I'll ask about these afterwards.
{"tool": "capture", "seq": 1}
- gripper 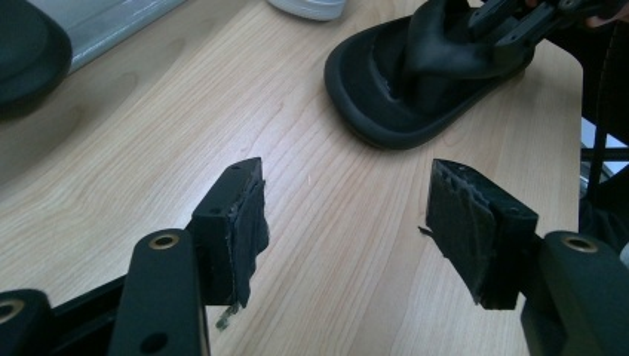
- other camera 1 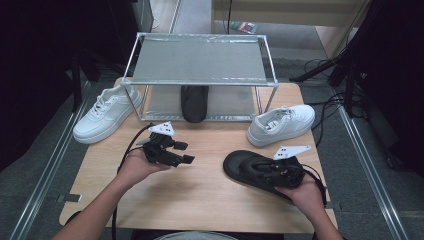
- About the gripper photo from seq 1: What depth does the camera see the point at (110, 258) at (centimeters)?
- 16.4 centimeters
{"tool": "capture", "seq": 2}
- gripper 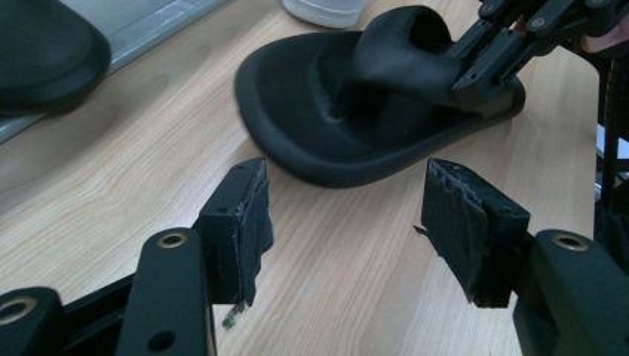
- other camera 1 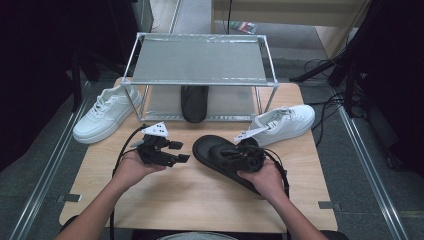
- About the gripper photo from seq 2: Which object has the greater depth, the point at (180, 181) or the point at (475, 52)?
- the point at (180, 181)
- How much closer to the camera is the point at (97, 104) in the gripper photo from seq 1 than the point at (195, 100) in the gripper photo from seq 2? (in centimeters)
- 3.2 centimeters
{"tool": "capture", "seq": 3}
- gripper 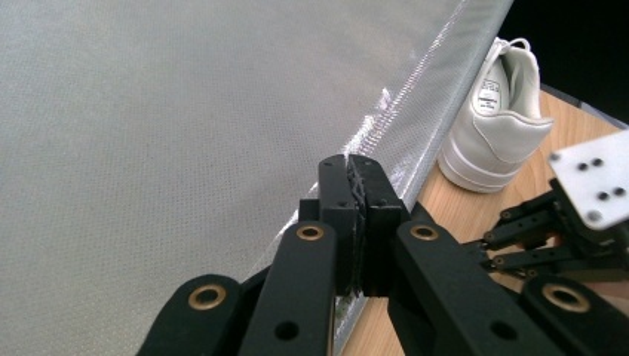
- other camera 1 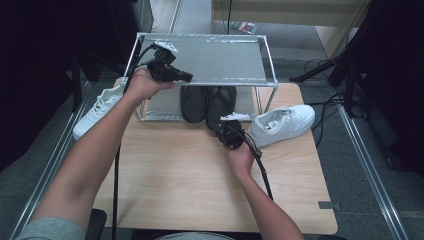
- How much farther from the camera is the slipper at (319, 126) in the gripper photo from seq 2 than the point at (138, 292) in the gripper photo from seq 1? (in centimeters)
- 13.9 centimeters
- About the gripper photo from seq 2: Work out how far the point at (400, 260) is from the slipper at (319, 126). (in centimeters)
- 10.0 centimeters
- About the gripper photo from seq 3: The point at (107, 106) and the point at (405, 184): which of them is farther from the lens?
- the point at (107, 106)
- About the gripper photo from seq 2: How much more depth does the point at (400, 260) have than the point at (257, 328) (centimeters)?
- 4.0 centimeters
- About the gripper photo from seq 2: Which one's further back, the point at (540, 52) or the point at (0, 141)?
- the point at (0, 141)
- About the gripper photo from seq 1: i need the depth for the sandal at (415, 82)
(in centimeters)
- 25.1 centimeters
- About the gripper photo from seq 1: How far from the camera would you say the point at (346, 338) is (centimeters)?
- 17.5 centimeters
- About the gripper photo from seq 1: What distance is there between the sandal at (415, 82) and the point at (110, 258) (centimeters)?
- 23.3 centimeters
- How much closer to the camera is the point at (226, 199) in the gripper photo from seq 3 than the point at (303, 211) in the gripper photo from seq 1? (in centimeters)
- 9.2 centimeters
